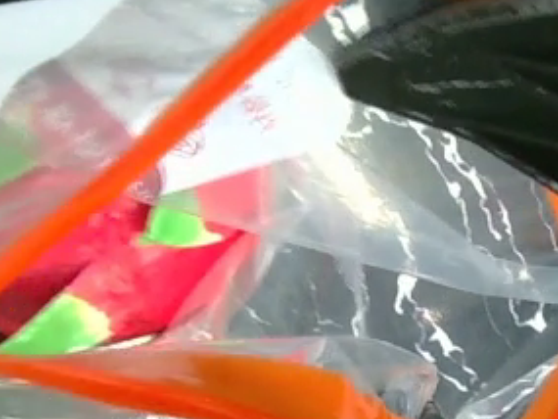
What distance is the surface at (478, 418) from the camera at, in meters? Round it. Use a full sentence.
The camera is separated from the surface at (478, 418) by 0.40 m.
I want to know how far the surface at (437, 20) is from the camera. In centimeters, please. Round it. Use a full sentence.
Looking through the camera, the surface at (437, 20) is about 13 cm away.
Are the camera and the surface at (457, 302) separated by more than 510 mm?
no
